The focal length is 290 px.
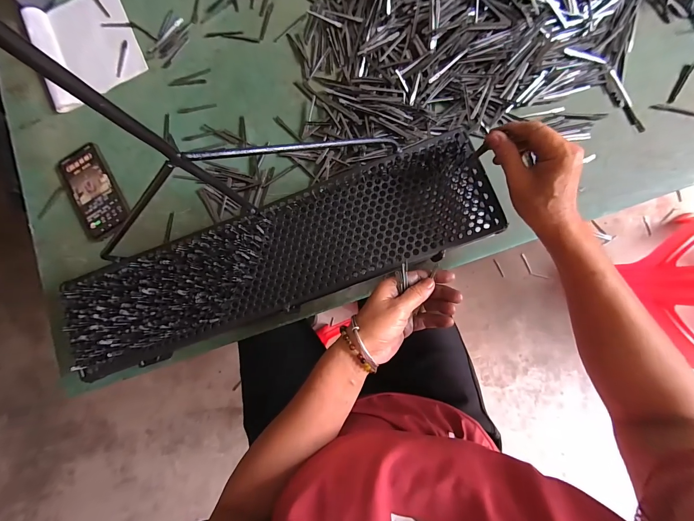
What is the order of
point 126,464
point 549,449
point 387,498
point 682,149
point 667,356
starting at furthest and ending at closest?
point 126,464 → point 549,449 → point 682,149 → point 667,356 → point 387,498

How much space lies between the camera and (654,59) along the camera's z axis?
1.434 feet

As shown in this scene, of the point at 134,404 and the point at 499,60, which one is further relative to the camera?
the point at 134,404

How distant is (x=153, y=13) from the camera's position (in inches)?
20.77

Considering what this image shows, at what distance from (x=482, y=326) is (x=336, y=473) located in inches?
34.71

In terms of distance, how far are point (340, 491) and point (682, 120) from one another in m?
0.651

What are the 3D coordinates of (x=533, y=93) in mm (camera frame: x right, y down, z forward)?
(274, -245, 430)

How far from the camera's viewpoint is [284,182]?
1.550 ft

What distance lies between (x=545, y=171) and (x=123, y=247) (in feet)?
1.972

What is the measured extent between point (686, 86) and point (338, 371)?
632 millimetres

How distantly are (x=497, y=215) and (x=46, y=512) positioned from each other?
1.870 m

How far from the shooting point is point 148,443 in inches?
43.16

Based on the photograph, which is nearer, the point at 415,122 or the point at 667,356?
the point at 667,356

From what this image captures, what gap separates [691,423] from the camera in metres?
0.259

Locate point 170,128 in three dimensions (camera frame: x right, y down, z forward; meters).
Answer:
(-0.303, -0.226, 0.504)

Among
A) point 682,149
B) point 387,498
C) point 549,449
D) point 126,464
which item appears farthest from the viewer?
point 126,464

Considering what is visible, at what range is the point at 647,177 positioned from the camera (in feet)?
1.390

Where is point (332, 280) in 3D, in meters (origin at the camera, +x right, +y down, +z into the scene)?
(-0.019, 0.026, 0.383)

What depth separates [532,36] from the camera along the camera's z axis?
0.421 m

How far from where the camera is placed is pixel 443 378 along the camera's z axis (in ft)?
1.430

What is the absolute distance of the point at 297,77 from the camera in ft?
1.601

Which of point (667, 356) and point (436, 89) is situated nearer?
point (667, 356)

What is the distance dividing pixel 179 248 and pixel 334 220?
0.683 ft
